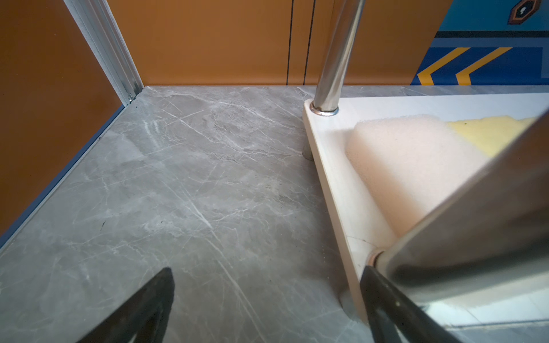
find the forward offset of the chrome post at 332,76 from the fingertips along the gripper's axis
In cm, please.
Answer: 13.3 cm
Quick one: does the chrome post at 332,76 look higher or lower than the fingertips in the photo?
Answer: higher
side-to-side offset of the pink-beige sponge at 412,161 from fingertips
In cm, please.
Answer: right 9.1 cm
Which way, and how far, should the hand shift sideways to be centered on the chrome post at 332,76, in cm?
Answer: right 6.3 cm
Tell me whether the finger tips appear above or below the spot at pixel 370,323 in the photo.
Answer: above
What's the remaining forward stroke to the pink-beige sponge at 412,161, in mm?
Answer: 45 mm
